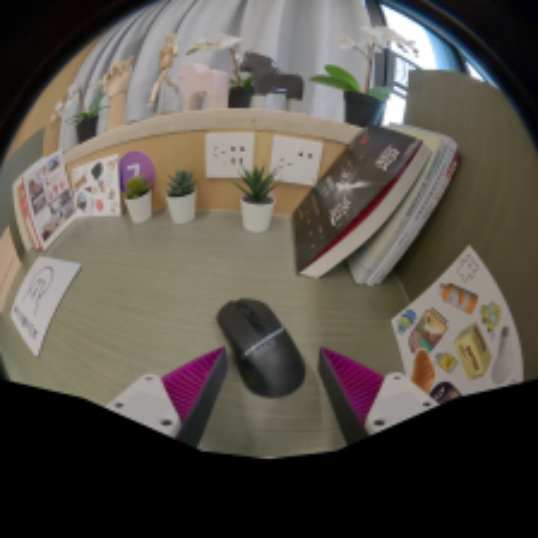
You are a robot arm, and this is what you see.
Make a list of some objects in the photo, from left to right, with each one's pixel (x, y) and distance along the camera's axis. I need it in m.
small potted succulent: [138, 190], 0.329 m
small potted succulent: [181, 195], 0.343 m
white power outlet: [226, 152], 0.322 m
small potted succulent: [255, 205], 0.319 m
black computer mouse: [270, 363], 0.165 m
white power outlet: [296, 159], 0.329 m
black hardcover book: [347, 195], 0.250 m
white book: [363, 262], 0.272 m
white book: [404, 241], 0.233 m

